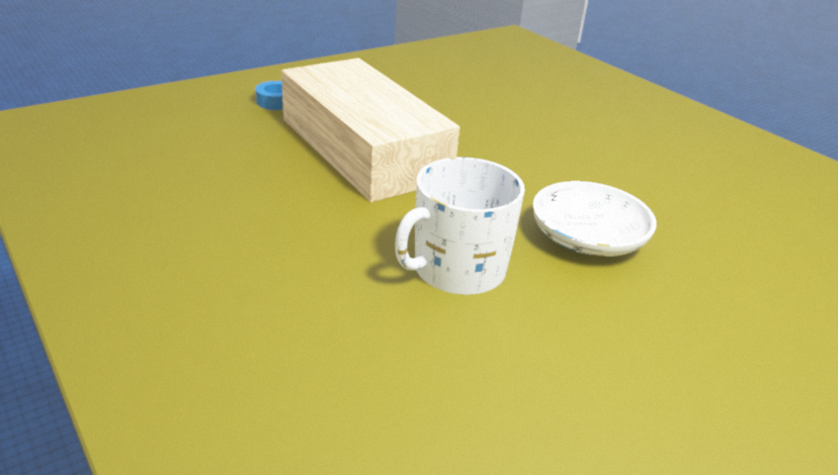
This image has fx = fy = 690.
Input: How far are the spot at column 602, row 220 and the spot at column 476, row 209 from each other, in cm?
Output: 15 centimetres
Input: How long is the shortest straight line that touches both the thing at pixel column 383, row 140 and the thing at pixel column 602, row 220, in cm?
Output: 11 centimetres
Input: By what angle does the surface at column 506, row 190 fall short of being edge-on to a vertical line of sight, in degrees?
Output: 1°
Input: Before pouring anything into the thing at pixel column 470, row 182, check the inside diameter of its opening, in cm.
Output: 9 centimetres
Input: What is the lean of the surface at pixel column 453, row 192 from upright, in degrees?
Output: 2°
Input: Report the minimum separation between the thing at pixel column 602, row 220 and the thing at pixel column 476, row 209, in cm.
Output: 4 centimetres
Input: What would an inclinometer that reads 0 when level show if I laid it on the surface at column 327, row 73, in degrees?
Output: 0°
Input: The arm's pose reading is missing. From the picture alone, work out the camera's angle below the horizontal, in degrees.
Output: 34°
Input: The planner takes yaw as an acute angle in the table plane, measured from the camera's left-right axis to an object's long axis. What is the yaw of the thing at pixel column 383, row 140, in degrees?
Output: 57°
